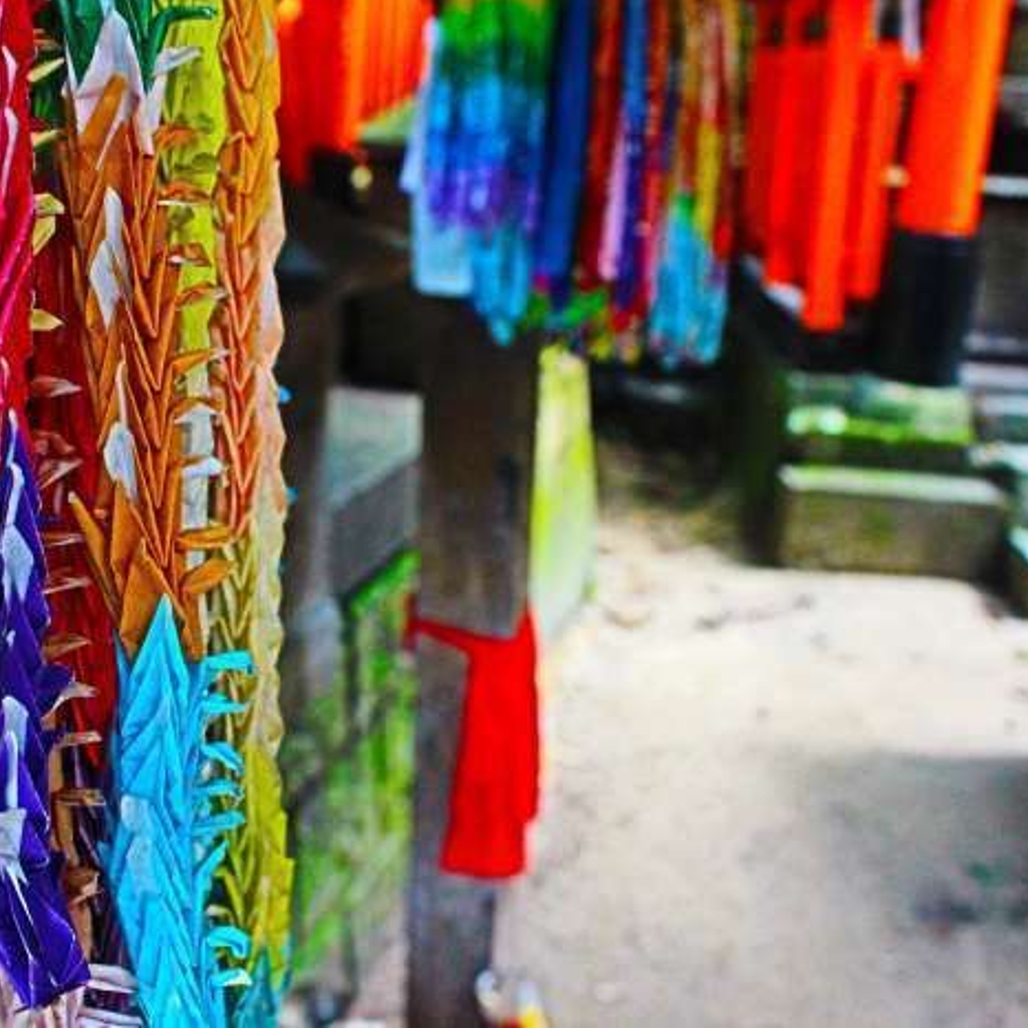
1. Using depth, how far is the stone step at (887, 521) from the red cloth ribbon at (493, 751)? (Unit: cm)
That's roughly 203.7 cm.
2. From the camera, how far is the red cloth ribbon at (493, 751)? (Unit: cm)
I'd say 177.3 cm.
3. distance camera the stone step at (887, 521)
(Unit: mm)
It's roughly 3581 mm from the lens.
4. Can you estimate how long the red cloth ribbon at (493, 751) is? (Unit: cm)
Somewhere around 25.8 cm.
